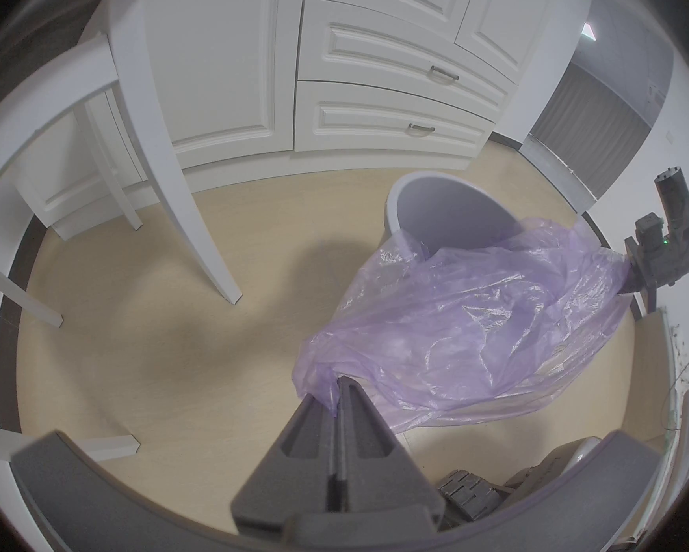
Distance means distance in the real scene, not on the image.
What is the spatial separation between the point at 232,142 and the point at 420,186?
442mm

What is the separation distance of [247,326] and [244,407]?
0.133m

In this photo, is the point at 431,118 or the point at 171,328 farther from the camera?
the point at 431,118

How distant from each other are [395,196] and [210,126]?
0.450 meters

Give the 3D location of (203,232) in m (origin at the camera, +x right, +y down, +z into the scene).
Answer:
(-0.159, -0.050, 0.199)

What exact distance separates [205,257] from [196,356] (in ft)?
0.598

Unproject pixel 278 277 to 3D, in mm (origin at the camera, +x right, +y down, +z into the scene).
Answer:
(-127, 4, 383)

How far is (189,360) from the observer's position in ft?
0.895

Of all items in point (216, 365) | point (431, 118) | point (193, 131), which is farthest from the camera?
point (431, 118)

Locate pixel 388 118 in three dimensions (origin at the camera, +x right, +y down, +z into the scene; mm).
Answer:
(127, -443, 486)

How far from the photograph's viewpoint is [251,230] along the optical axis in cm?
42.9

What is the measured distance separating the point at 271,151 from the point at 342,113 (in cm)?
20.5

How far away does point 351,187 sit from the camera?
56.9 cm

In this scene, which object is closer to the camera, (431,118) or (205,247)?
(205,247)

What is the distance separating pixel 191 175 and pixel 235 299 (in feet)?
1.207

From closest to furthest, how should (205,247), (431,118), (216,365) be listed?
(205,247)
(216,365)
(431,118)

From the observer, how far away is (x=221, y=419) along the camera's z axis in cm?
24.1

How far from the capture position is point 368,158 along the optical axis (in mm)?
595

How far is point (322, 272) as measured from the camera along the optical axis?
0.407 metres

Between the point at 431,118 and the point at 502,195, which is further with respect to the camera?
the point at 502,195

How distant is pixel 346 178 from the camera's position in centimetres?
58.8

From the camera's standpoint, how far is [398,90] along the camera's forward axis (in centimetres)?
41.3

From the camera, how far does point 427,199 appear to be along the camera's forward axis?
25.8cm
